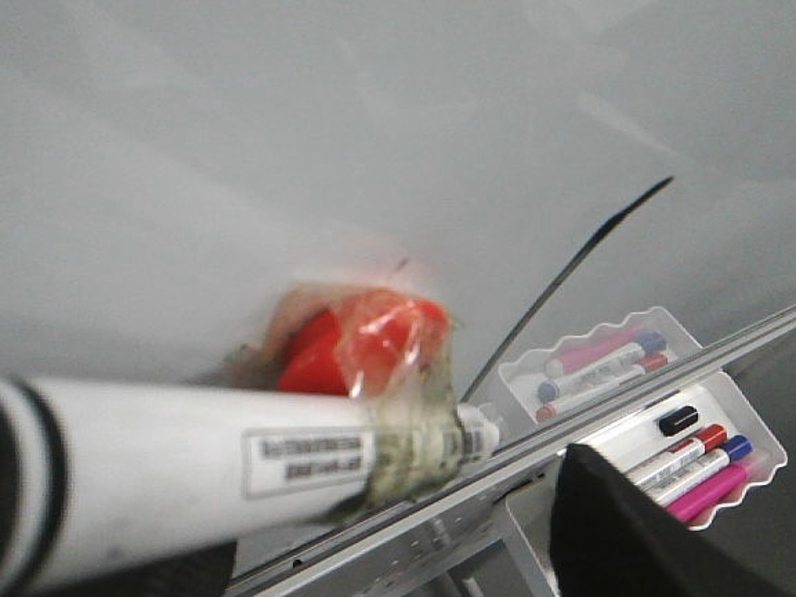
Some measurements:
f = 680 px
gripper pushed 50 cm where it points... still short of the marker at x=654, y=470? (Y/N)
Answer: N
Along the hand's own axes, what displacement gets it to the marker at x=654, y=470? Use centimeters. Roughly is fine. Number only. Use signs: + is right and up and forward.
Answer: +19, -22, +32
